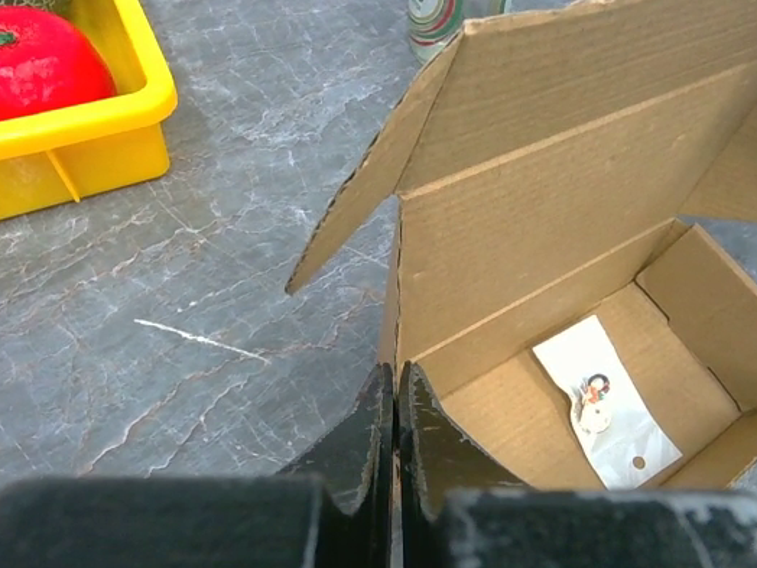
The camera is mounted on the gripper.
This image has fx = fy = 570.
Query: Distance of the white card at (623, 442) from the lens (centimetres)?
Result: 26.3 cm
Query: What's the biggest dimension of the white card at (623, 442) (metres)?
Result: 0.078 m
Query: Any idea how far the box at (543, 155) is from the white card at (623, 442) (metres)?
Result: 0.169 m
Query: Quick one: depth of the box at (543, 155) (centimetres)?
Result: 14.5 cm
